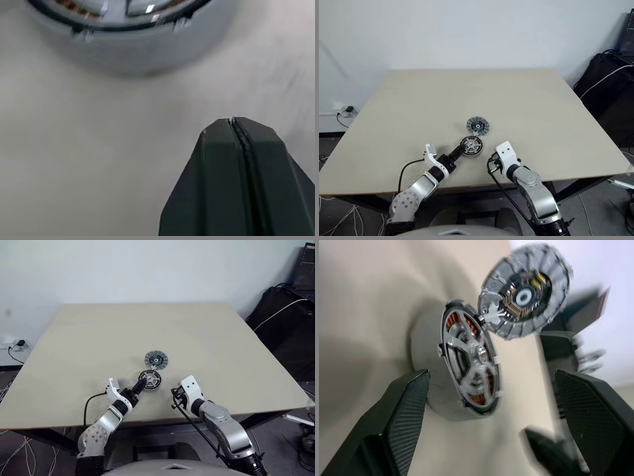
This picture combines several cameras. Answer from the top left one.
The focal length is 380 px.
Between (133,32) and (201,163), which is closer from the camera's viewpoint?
(201,163)

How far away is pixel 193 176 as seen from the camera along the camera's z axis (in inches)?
2.93

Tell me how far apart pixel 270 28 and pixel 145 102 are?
0.066 metres

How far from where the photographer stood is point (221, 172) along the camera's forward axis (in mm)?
69

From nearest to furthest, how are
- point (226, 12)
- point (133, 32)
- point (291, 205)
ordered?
point (291, 205) < point (133, 32) < point (226, 12)

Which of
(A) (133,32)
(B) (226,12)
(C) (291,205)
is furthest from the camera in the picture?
(B) (226,12)

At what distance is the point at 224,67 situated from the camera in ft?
0.515

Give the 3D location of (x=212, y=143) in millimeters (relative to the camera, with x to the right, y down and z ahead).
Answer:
(11, 5, 76)

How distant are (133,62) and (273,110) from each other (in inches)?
2.31

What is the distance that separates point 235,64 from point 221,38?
15 millimetres

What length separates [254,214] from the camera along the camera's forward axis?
6.4 cm

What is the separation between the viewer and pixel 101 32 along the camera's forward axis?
0.462 feet

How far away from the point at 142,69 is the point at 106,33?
2.4 centimetres

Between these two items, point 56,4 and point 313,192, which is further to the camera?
point 56,4

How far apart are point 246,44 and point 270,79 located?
0.020 meters

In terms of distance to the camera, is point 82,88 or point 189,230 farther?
point 82,88

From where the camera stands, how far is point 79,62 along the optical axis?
163mm

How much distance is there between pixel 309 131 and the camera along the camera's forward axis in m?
0.141

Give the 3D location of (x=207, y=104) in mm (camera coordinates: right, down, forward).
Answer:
(20, -6, 149)

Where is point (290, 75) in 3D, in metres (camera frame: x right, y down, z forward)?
(0.055, -0.018, 0.152)

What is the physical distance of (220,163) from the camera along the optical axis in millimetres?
71

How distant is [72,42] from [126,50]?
24 mm

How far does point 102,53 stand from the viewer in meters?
0.149
